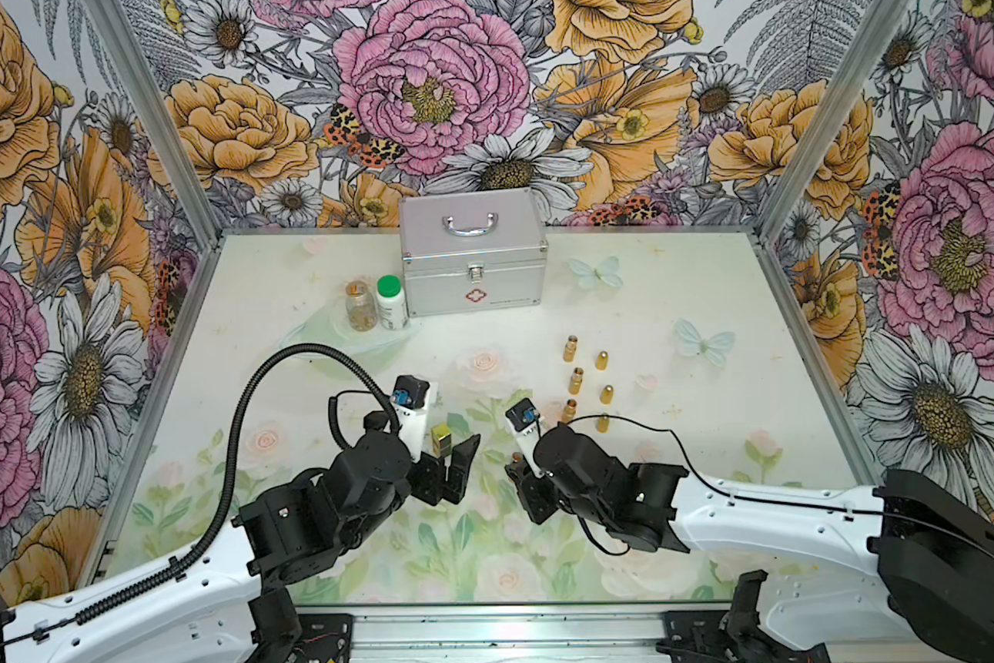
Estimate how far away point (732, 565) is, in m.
0.823
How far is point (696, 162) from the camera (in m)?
1.156
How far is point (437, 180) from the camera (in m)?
1.183
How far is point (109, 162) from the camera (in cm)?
93.0
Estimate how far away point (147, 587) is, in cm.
48.0
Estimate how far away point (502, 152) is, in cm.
112.8
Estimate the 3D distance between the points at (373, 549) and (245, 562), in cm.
35.4
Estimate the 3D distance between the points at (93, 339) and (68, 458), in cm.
17.4
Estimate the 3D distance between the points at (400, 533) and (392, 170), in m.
0.667
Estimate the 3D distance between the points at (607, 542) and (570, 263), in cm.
53.6
